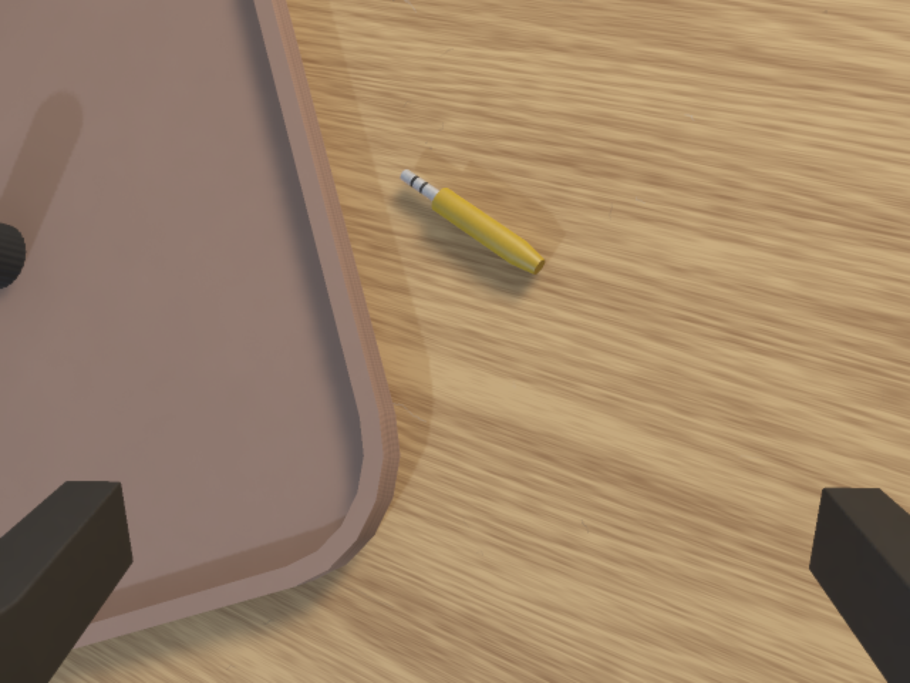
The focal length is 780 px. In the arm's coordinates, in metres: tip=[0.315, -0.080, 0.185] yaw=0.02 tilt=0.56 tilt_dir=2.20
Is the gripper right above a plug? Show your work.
Plug: pixel (478, 225)
Spot straight below the gripper: (587, 489)
Gap right in the image ≈ -0.026 m
Gap up in the image ≈ 0.068 m
Image right, in the arm's axes = (cos(yaw), sin(yaw)) = (cos(0.02), sin(0.02)) = (1.000, 0.020)
Image up, in the arm's axes = (-sin(yaw), cos(yaw)) = (-0.020, 1.000)
Move = gap right × image right + gap up × image up = -0.026 × (1.000, 0.020) + 0.068 × (-0.020, 1.000) = (-0.027, 0.067) m
New position = tip + move = (0.315, -0.080) + (-0.027, 0.067) = (0.288, -0.013) m
Length of the move = √((-0.027)² + 0.067²) = 0.072 m
Lined up (within 0.02 m)? 0.072 ≥ 0.02, so no
